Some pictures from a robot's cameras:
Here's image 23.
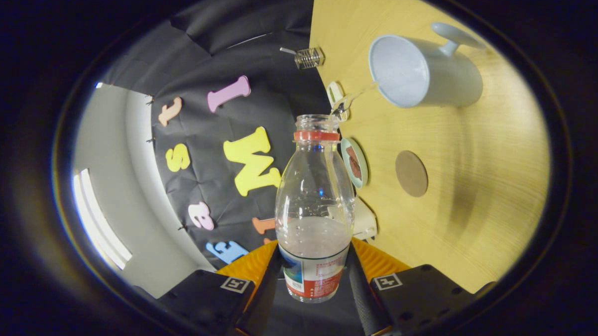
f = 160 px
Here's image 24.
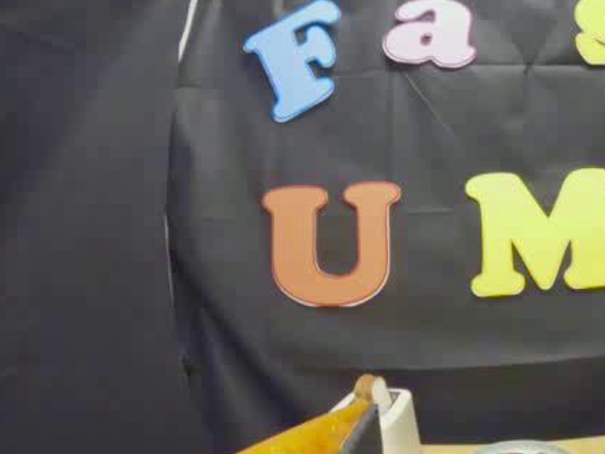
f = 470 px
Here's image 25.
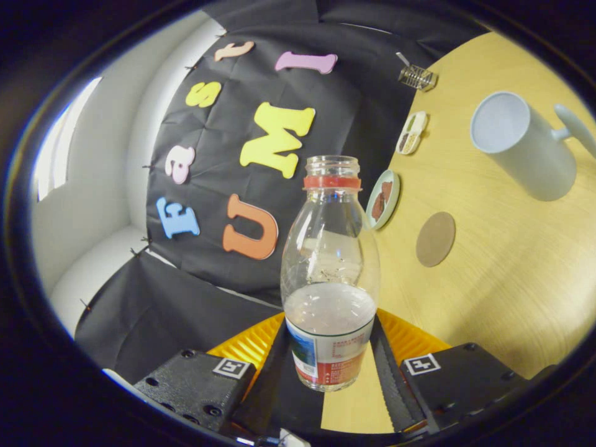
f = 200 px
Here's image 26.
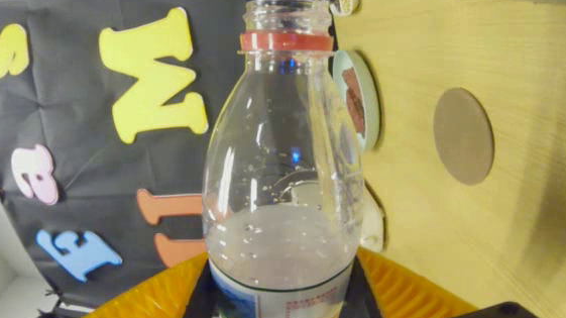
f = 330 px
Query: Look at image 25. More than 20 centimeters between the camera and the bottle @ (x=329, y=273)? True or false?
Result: False.
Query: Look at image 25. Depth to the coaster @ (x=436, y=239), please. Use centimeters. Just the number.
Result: 28.4
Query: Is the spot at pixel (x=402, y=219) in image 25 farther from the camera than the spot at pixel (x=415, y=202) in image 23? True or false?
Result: True.
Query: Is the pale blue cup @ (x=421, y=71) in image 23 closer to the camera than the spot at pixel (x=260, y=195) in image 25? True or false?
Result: True.
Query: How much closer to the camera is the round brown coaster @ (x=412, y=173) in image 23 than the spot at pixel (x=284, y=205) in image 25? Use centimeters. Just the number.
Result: 59.4
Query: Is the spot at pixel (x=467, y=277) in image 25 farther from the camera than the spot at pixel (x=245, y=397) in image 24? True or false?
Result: False.
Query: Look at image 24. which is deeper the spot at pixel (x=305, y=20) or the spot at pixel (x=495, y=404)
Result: spot at pixel (x=305, y=20)
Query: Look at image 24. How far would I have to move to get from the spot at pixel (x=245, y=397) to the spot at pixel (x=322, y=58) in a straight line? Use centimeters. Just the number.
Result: 97.6
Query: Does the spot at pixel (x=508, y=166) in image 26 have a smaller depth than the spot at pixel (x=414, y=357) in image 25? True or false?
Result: False.
